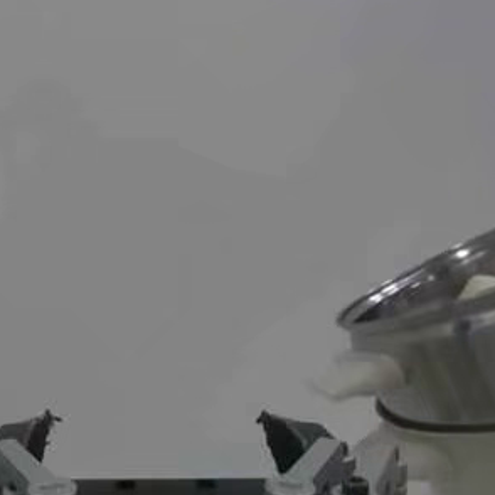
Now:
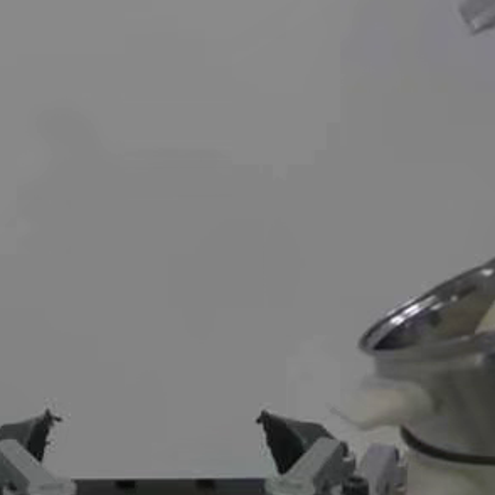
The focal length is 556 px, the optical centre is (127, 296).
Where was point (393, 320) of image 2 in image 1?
[372, 298]
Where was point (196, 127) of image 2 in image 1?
[182, 108]
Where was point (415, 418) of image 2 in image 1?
[386, 389]
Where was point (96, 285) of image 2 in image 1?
[82, 265]
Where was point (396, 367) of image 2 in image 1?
[371, 341]
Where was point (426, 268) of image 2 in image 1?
[408, 251]
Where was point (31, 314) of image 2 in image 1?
[17, 293]
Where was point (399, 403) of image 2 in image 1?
[372, 374]
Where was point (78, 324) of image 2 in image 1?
[63, 303]
